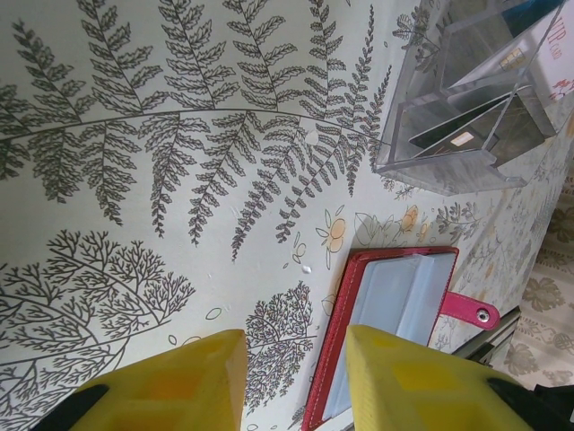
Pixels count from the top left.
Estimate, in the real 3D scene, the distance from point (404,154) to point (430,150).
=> 1.3 centimeters
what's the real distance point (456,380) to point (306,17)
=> 11.4 centimeters
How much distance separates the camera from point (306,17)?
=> 11.7 centimeters
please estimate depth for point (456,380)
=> 6.3 centimeters
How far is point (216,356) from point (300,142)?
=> 8.4 centimeters
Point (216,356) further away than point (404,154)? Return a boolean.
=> false
